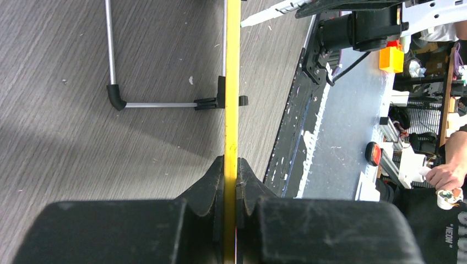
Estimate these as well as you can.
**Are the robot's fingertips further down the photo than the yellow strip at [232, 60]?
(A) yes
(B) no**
A

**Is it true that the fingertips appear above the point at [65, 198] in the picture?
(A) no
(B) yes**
B

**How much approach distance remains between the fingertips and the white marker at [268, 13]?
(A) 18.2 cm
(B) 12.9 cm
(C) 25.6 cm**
B

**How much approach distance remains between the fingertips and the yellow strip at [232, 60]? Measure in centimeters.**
0.8 cm.

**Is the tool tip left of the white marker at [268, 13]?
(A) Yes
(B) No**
A

